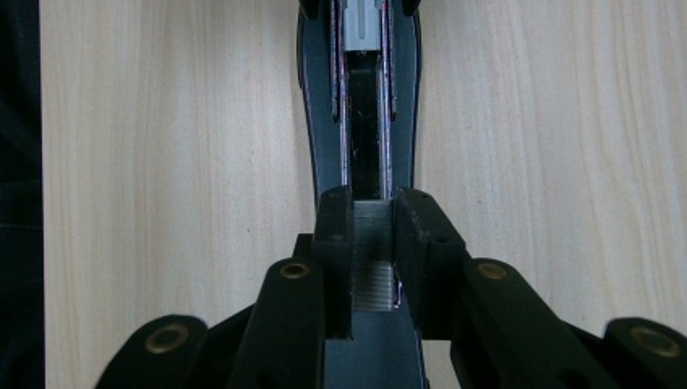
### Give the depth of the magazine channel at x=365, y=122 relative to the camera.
12.0 centimetres from the camera.

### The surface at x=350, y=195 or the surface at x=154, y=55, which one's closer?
The surface at x=350, y=195, I think.

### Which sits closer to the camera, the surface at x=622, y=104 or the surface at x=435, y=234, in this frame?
Closer: the surface at x=435, y=234

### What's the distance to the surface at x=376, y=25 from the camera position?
Estimated at 12.0 centimetres.

